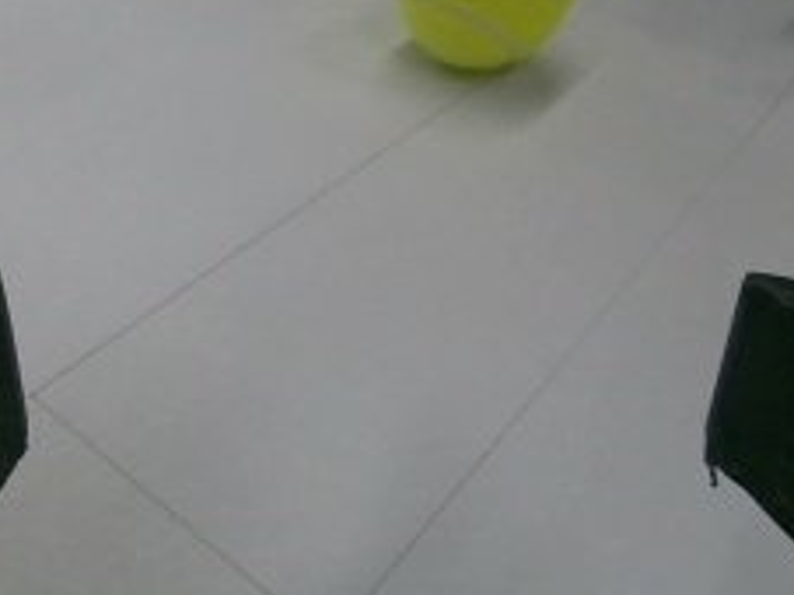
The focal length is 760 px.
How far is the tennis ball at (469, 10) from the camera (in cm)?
26.9
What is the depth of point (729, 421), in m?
0.089
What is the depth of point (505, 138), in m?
0.265
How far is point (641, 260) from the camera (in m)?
0.223
